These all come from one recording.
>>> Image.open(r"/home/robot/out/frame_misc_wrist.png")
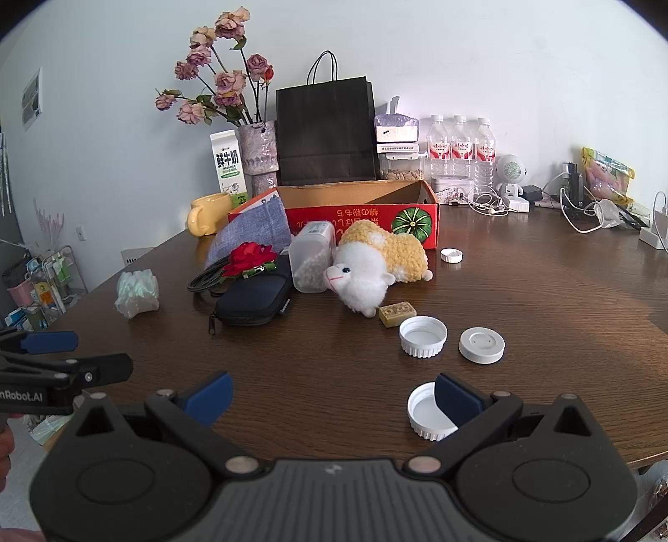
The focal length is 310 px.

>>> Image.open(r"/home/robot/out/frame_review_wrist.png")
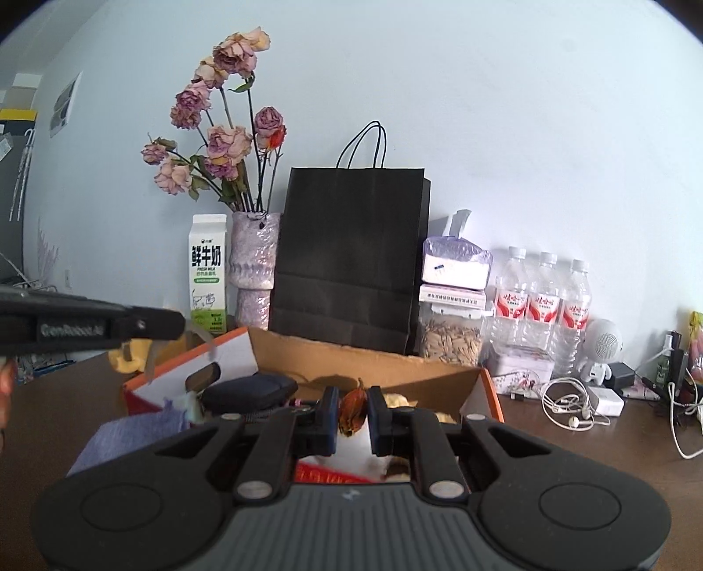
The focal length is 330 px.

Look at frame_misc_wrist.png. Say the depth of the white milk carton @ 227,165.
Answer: around 0.745 m
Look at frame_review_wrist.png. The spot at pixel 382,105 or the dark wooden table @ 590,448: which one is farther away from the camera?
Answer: the spot at pixel 382,105
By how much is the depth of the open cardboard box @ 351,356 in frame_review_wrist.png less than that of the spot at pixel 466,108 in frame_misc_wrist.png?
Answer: 0.248 m
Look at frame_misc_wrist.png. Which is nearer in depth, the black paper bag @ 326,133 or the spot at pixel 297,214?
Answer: the spot at pixel 297,214
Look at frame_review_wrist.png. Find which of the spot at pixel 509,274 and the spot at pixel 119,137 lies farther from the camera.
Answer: the spot at pixel 119,137
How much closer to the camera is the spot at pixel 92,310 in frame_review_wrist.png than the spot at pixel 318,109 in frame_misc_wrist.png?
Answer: 0.581 m
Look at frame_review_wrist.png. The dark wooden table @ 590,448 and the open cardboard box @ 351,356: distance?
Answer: around 0.344 m
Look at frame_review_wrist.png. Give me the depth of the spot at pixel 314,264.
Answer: around 0.563 m
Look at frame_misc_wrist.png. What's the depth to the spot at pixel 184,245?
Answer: around 0.603 m
